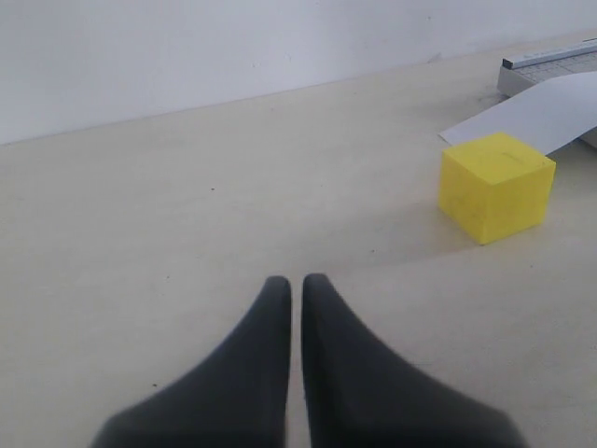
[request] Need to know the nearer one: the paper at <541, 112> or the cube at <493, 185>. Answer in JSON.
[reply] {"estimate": "cube"}
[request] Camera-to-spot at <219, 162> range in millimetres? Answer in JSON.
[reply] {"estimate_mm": 530}
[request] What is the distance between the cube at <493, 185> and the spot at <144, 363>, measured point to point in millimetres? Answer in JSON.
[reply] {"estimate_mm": 280}
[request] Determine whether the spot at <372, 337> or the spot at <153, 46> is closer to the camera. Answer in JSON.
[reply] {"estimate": "spot at <372, 337>"}
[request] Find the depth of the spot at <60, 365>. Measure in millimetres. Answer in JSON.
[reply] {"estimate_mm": 325}
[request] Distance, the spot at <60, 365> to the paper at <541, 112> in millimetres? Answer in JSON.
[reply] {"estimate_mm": 477}
